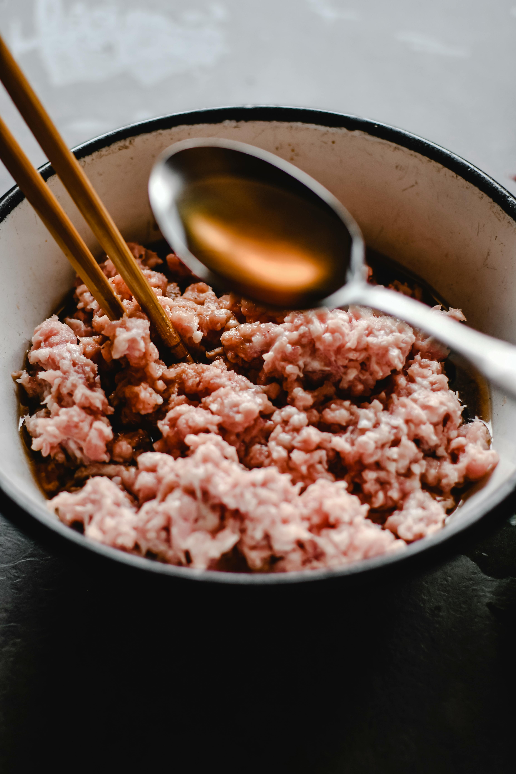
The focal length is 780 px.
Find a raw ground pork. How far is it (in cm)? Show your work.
Position in the image: (247, 430)
Edge pixels: (30, 403), (494, 461)
Size in the image = sqrt((494 - 30)^2 + (461 - 403)^2) = 468 px
Real size: about 12.0 cm
Distance = focal length * real size / size in the image = 780 * 12.0 / 468 = 20.0 cm
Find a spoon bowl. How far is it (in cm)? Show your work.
Position in the image: (254, 224)
Edge pixels: (155, 168), (360, 278)
Size in the image = sqrt((360 - 155)^2 + (278 - 168)^2) = 233 px
Real size: about 6.5 cm
Distance = focal length * real size / size in the image = 780 * 6.5 / 233 = 21.8 cm
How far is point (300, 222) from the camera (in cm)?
21.6
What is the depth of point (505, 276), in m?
0.222
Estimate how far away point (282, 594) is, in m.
0.165
